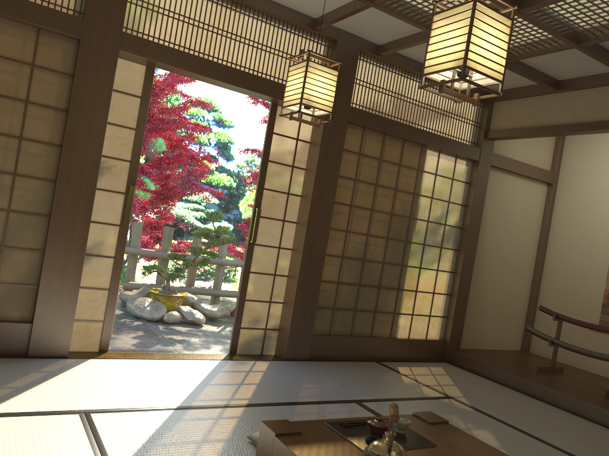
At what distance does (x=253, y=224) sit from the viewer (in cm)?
463

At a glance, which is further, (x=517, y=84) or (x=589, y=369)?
(x=589, y=369)

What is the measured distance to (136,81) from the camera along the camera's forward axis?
403 cm

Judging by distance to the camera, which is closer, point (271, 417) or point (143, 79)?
point (271, 417)

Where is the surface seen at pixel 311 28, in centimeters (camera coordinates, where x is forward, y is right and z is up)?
(455, 6, 173)

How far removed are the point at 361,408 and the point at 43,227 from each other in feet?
8.41

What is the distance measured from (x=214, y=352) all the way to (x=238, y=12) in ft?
9.90

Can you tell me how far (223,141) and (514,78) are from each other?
676 centimetres

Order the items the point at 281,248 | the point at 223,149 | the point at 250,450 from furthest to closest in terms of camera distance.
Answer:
the point at 223,149 → the point at 281,248 → the point at 250,450

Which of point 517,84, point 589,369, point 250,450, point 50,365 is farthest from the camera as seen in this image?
point 589,369

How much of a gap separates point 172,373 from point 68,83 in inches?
85.7

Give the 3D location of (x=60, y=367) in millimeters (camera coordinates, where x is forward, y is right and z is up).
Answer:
(3509, -1624, -932)

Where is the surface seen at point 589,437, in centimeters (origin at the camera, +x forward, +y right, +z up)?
(391, 211, -155)

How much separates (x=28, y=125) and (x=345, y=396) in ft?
9.65

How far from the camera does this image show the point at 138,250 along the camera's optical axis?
21.6 feet

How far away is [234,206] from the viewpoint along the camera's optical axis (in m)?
11.0

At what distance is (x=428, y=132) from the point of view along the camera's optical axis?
5.34 m

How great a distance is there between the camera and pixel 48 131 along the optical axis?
144 inches

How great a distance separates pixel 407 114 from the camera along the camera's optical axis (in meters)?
5.29

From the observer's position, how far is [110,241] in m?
4.03

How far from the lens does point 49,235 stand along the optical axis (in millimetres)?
3626

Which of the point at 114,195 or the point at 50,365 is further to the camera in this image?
the point at 114,195

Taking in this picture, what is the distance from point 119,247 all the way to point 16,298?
0.78 metres
